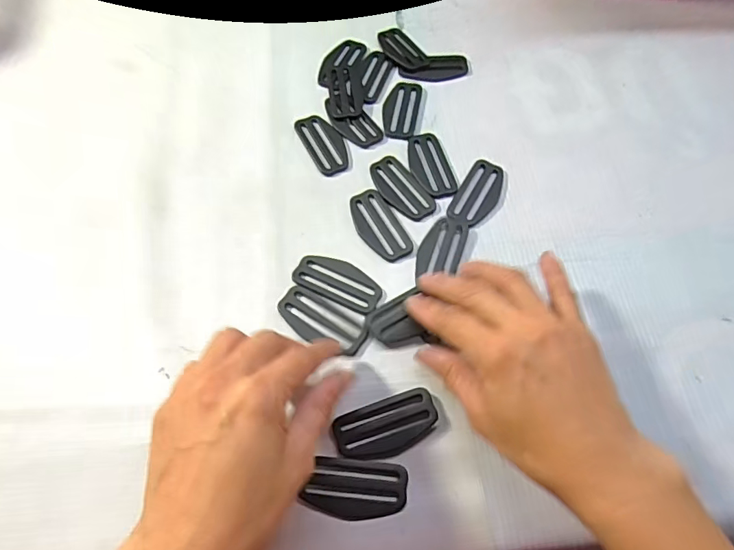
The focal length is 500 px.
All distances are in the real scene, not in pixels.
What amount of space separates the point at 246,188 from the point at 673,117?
34.5 centimetres

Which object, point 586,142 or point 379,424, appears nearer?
point 379,424

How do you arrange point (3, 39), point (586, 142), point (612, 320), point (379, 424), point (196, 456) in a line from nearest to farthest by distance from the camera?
point (196, 456)
point (379, 424)
point (612, 320)
point (586, 142)
point (3, 39)

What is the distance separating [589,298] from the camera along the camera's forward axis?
32.7cm

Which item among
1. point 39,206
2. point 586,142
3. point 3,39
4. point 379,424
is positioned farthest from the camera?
point 3,39

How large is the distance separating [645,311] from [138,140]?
0.385 metres

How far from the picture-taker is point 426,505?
0.271 metres

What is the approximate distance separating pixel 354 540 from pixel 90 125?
14.17 inches

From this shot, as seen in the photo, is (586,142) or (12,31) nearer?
(586,142)

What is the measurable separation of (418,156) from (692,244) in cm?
20.2

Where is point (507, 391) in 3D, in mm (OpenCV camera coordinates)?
(65, 55, 234)

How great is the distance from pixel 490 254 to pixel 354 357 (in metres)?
0.117

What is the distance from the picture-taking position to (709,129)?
1.306 feet

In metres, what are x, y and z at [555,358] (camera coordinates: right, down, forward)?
(0.090, 0.040, 0.238)

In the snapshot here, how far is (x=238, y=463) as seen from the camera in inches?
7.97

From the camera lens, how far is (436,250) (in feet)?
1.125

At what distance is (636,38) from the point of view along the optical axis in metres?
0.448

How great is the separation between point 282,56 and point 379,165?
151 millimetres

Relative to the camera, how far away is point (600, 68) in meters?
0.431

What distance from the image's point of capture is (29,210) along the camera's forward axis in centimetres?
35.5

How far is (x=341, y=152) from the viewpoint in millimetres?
387

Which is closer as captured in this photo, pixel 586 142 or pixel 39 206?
pixel 39 206

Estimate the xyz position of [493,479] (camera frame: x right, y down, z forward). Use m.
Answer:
(0.069, 0.112, 0.274)
